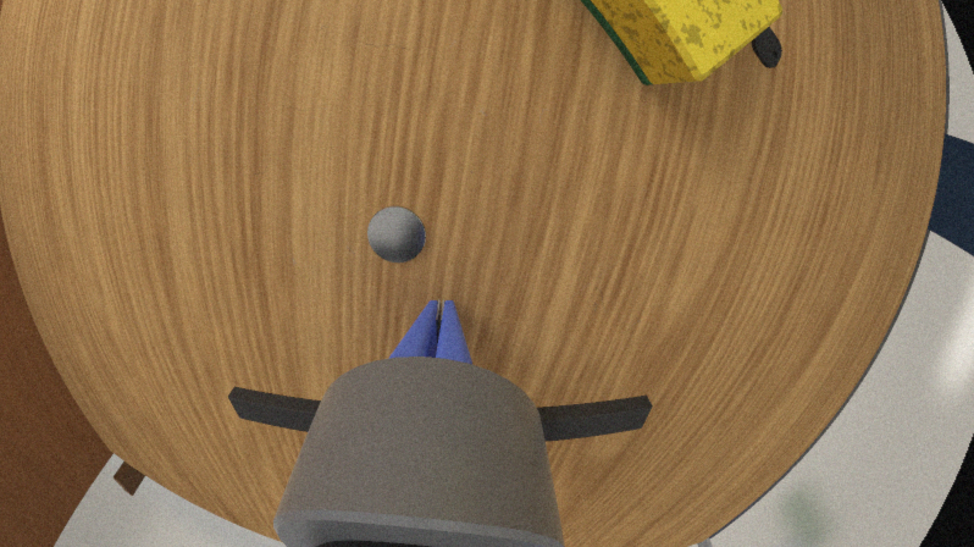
The alignment correction needed for the coin in the gripper frame is 1.7 centimeters left and 3.6 centimeters up.
The key is positioned to the gripper's right.
Between pixel (154, 440) and pixel (70, 265), the end effector is closest to pixel (70, 265).
Relative to the gripper's fingertips, pixel (172, 438) is positioned 29.4 centimeters left, 19.1 centimeters down and 0.5 centimeters forward.
